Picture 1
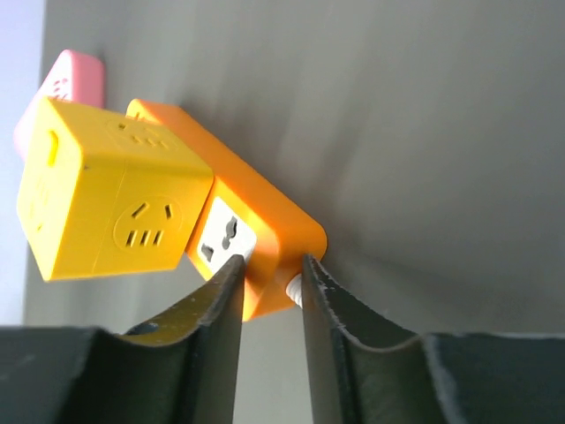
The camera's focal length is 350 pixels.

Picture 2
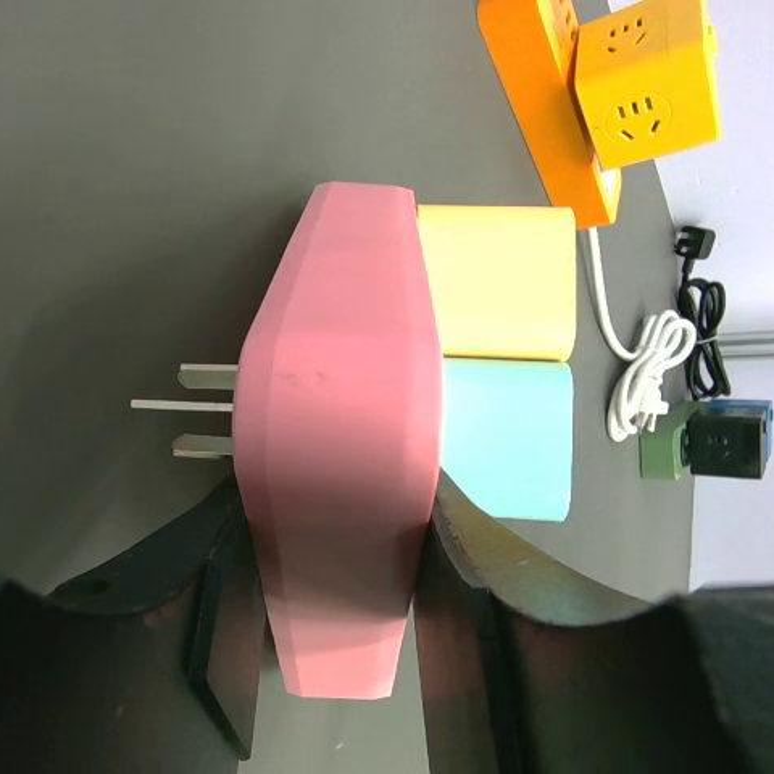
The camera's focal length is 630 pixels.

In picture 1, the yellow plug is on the left.
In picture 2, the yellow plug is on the right.
